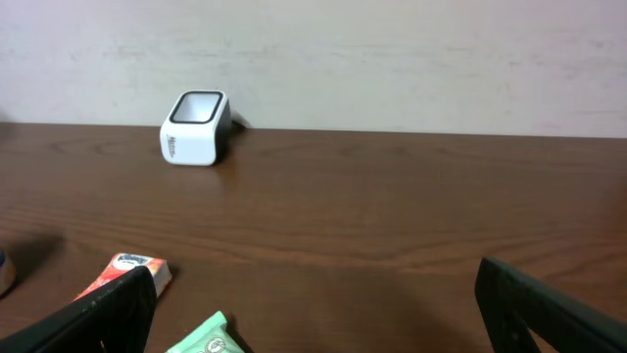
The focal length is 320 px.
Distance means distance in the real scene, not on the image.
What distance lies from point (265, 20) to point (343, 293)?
446mm

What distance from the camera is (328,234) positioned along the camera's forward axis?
0.360 metres

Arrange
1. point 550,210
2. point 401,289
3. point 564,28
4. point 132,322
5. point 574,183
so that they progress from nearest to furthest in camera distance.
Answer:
1. point 132,322
2. point 401,289
3. point 550,210
4. point 574,183
5. point 564,28

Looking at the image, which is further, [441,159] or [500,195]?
[441,159]

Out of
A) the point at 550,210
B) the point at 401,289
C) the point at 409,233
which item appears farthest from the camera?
the point at 550,210

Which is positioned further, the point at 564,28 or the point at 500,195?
the point at 564,28

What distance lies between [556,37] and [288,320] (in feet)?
1.887

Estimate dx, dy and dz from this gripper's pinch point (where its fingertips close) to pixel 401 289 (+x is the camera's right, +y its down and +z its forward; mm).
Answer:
(84, 71, 199)

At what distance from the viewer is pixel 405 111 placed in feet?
1.897

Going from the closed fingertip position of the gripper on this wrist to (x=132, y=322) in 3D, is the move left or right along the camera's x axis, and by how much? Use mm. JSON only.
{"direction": "left", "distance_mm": 47}

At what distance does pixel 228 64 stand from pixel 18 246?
395mm

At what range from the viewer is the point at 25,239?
0.360 metres

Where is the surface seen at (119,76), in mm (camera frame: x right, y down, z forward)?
(-364, -186, 599)

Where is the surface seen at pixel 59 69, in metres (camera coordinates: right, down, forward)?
(-0.482, -0.203, 0.603)

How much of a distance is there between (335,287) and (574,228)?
291 mm

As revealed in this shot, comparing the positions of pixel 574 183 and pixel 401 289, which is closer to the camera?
pixel 401 289

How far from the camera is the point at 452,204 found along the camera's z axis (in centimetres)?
40.6

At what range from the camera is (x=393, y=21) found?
0.506 meters

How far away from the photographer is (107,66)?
59.1cm

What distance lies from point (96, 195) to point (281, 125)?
1.071 feet

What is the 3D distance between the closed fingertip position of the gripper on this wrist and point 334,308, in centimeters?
20.2

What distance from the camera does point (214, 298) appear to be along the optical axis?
0.949ft

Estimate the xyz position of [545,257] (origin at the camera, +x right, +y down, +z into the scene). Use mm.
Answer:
(243, 85, 326)

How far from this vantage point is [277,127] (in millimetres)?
621

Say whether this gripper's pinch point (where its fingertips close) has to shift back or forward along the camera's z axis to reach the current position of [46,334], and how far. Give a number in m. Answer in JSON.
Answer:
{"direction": "back", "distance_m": 0.037}

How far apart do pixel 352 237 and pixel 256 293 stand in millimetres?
122

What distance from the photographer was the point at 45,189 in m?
0.450
